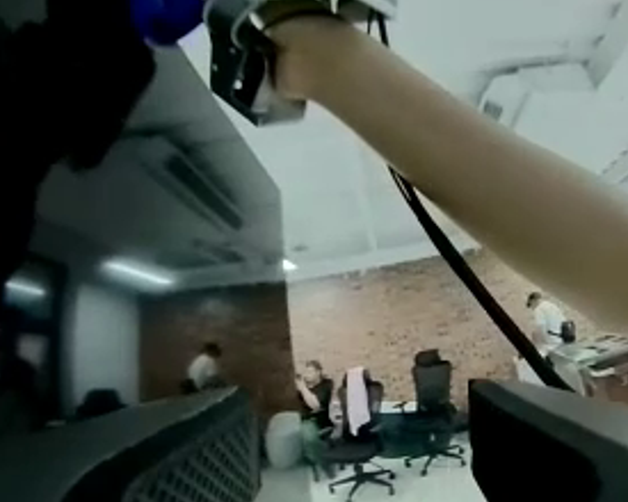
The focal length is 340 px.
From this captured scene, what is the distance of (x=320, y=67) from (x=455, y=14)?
169.9 centimetres

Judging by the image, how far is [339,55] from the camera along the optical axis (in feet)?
0.663

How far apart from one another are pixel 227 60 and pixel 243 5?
4.5 cm

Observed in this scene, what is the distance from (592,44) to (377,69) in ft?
7.666

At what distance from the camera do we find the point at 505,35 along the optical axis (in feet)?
4.834

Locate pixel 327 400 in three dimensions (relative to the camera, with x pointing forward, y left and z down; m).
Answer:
(3.782, -0.120, 1.681)

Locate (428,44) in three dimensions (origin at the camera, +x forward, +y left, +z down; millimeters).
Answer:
(1574, -580, -1103)

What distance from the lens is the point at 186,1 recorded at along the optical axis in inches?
8.43

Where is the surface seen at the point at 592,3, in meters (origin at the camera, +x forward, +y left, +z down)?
(1.177, -1.428, -1.307)

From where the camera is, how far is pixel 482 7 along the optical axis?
1.317m

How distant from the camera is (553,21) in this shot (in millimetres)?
1340

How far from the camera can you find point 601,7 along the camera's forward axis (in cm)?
118.6

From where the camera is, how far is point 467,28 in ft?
4.774

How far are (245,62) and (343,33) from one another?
0.072m

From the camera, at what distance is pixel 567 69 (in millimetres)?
1602

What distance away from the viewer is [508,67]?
1712 millimetres

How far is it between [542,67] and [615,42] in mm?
472

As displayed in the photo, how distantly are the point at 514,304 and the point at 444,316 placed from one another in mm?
937
